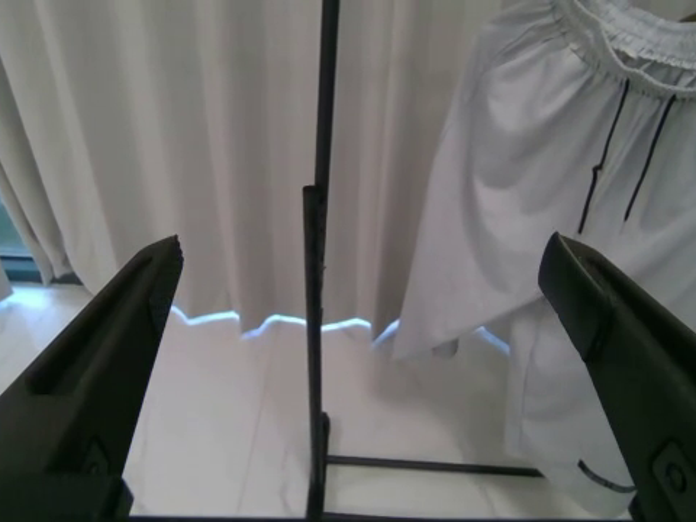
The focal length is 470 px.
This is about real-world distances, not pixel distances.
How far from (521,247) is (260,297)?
0.932m

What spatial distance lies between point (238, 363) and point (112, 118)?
0.767m

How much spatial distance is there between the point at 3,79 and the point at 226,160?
0.634 meters

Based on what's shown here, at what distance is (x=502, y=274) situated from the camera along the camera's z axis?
802 millimetres

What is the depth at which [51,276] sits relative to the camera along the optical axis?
1.564 meters

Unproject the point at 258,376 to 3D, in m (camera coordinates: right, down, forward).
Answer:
(-0.257, 0.333, 1.348)

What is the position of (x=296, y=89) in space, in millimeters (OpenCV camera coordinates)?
(-132, -437, 1197)

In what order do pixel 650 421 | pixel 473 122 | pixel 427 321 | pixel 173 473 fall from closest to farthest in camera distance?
pixel 650 421 → pixel 473 122 → pixel 427 321 → pixel 173 473

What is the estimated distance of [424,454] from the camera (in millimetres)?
1168

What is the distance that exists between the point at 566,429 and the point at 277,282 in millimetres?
947

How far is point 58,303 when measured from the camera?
1545 mm

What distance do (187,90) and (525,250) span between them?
917 mm

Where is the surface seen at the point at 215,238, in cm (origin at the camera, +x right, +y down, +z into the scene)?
(-40.5, -6.8, 142.4)

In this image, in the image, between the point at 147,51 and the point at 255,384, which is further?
the point at 255,384

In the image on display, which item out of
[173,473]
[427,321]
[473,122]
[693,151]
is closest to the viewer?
[693,151]

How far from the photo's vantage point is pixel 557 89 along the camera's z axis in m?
0.634

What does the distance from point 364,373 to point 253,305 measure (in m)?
0.411

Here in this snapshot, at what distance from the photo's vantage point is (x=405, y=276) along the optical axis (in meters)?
1.421

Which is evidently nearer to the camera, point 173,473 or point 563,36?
point 563,36

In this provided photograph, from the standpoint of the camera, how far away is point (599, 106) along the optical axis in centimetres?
60.5

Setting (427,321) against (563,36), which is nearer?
(563,36)

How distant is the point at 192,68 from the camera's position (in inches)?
45.99

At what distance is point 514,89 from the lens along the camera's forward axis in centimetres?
67.5
